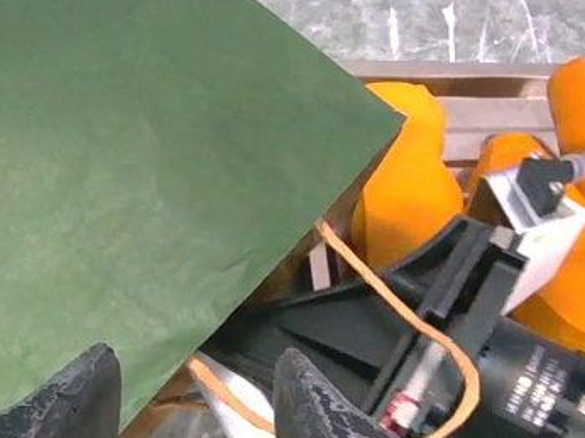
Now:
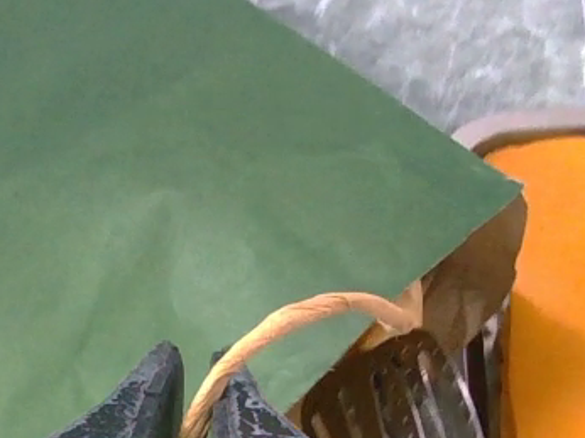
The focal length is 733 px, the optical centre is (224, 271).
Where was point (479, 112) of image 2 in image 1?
hidden
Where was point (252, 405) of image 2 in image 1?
on the gripper
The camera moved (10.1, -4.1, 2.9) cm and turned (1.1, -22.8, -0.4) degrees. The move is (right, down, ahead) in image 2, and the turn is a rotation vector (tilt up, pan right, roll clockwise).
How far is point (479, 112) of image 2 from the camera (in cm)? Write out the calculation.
In image 1: hidden, so can't triangulate
Depth by eye: about 37.0 cm
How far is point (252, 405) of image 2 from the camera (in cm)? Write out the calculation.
In image 1: it moves with the camera, so can't triangulate
Depth by eye: about 10.5 cm
